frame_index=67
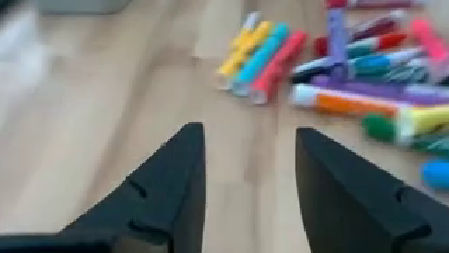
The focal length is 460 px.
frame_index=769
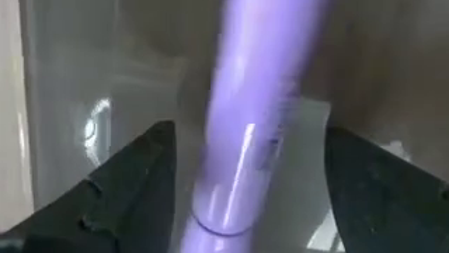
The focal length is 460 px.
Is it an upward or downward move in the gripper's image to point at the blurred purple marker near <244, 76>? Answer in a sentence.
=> Move the hand up.
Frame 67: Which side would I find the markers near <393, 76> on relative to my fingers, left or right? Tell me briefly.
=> Should be right.
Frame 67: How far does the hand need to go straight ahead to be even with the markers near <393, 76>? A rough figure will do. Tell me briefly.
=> Roughly 0.30 m.
